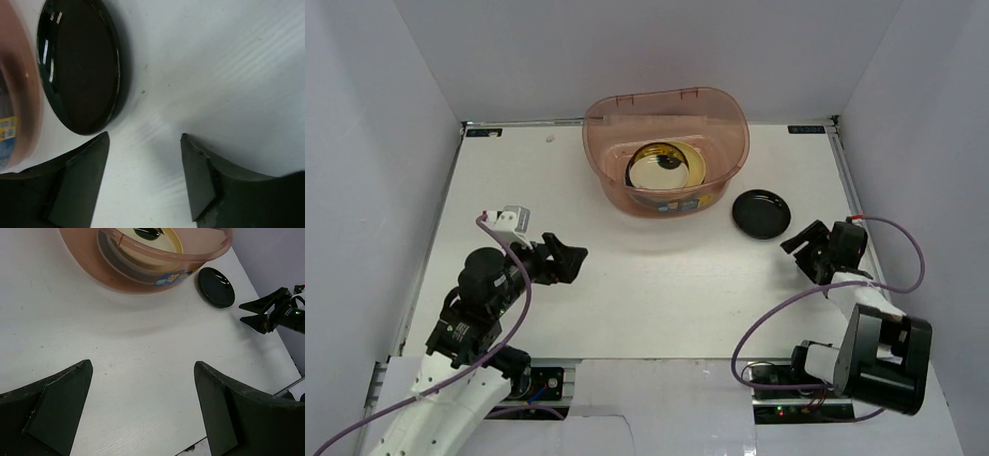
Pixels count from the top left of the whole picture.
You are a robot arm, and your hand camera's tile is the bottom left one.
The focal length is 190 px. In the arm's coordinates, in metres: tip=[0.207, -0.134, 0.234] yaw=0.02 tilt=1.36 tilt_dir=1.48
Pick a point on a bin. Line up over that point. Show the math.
Bin: pixel (143, 272)
Going straight down, the gripper lands at: (89, 401)
Gap right in the picture ≈ 0.057 m
Gap up in the picture ≈ 0.252 m
Picture right, in the arm's axes = (cos(yaw), sin(yaw)) = (cos(0.02), sin(0.02)) = (1.000, 0.020)
Picture up, in the arm's axes = (-sin(yaw), cos(yaw)) = (-0.020, 1.000)
Move = gap right × picture right + gap up × picture up = 0.057 × (1.000, 0.020) + 0.252 × (-0.020, 1.000) = (0.052, 0.253) m
Goal = tip + move = (0.207, -0.134) + (0.052, 0.253) = (0.259, 0.119) m
Length of the move = √(0.052² + 0.253²) = 0.258 m
Lined up already (within 0.02 m)? 0.258 ≥ 0.02, so no
